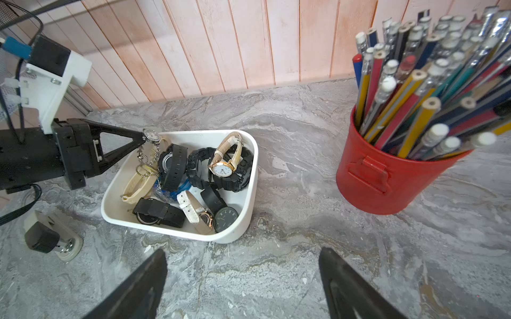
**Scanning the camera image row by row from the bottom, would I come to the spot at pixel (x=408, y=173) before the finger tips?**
No

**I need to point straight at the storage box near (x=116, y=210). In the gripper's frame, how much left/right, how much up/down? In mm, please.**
212 mm left, 115 mm down

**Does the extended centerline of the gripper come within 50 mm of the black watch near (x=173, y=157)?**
No

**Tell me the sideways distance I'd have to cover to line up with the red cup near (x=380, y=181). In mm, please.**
139 mm right

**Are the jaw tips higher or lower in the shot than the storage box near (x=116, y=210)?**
Lower

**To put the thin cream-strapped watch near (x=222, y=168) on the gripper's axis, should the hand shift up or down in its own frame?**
Down

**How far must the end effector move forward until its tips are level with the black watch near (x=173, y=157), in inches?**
7.2 in

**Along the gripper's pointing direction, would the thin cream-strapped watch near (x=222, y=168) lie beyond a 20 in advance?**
No

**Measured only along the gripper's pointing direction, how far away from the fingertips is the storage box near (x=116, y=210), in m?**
0.160 m

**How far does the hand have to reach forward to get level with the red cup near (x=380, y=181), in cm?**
9.4 cm

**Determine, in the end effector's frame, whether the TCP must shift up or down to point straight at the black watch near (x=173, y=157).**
Down

